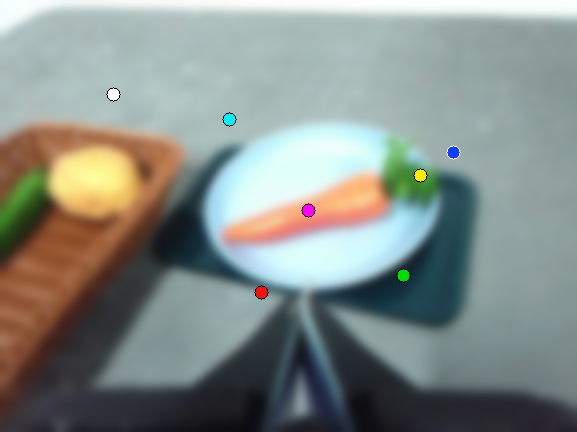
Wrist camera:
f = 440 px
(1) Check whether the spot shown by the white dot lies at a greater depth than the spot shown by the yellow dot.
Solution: yes
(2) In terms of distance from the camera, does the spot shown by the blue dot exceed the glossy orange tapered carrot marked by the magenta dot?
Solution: yes
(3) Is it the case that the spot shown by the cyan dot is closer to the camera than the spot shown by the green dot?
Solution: no
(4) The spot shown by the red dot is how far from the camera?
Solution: 35.4 cm
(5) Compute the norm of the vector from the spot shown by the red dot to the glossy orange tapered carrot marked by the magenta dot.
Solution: 7.7 cm
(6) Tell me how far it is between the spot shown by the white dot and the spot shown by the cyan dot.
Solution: 19.2 cm
